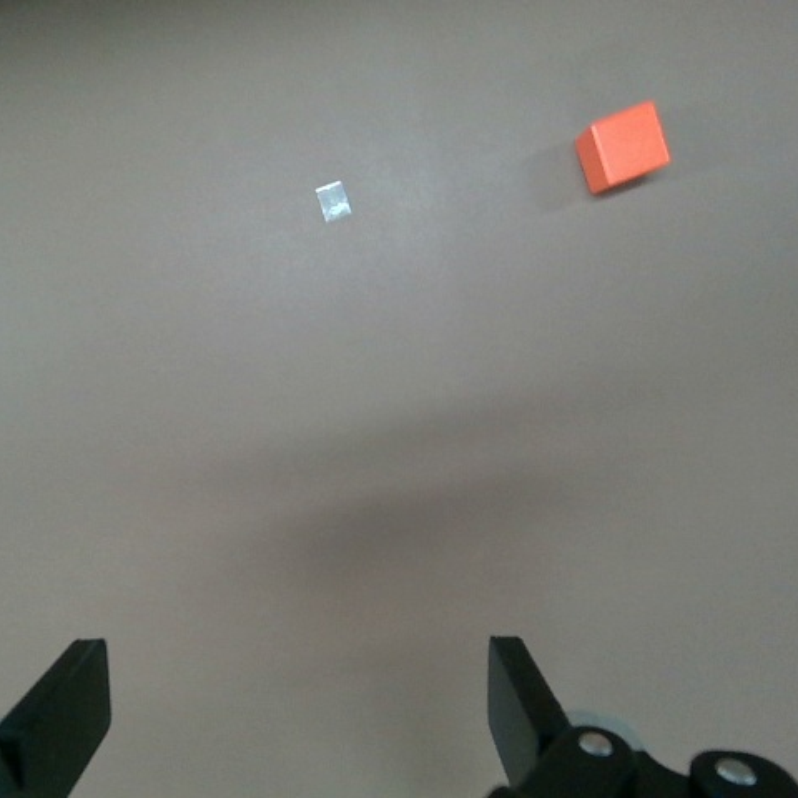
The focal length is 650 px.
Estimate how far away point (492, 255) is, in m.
0.557
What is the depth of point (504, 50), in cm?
52.8
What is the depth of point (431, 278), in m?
0.564
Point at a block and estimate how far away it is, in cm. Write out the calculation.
Pixel: (622, 148)
Edges: (610, 117), (635, 179)
Size in the image = √((635 - 610)² + (179 - 117)²) = 67 px
Physical size ≈ 5.0 cm
Distance = focal length · physical size / size in the image = 650 · 5.0 / 67 = 48.5 cm
